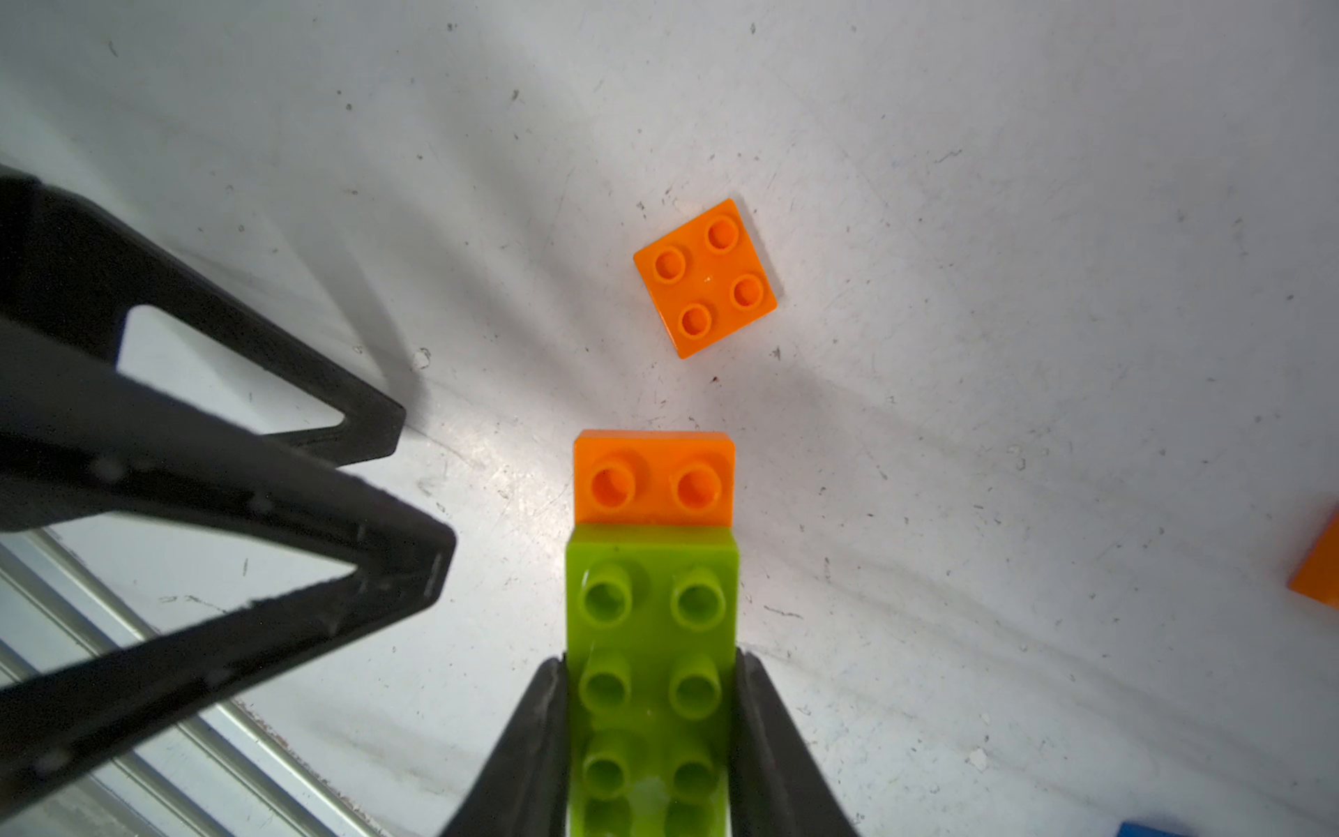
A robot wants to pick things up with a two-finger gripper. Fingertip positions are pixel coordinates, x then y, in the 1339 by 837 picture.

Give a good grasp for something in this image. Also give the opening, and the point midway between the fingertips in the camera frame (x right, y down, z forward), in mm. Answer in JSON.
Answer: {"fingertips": [[623, 329], [787, 236]], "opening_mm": 55, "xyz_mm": [15, -37, 140]}

